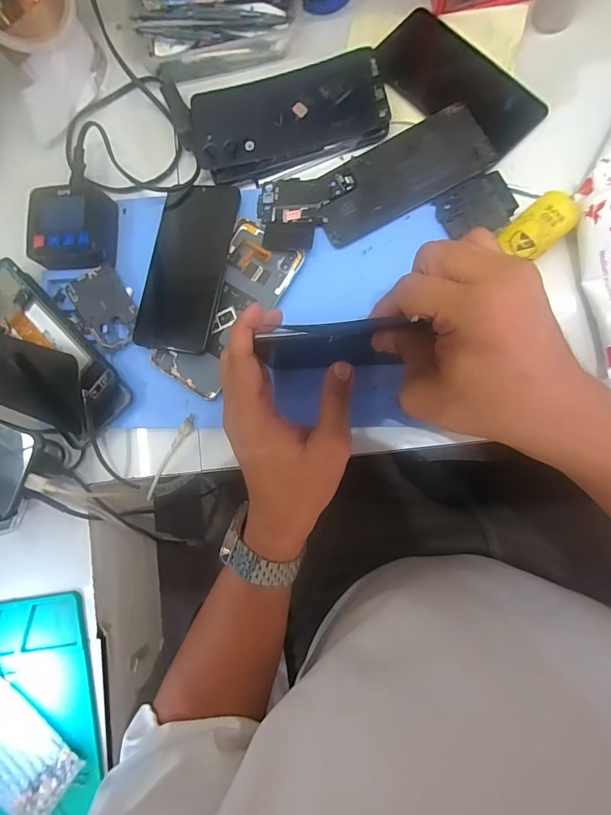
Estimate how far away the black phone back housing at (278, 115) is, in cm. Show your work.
Opposite edges: (194, 146), (386, 93)
Real size ≈ 18.1 cm
Size in pixels = sqrt((386 - 194)^2 + (146 - 93)^2) = 199 px
Focal length ≈ 400 px
Depth = focal length * real size / size in pixels = 400 * 18.1 / 199 = 36.4 cm
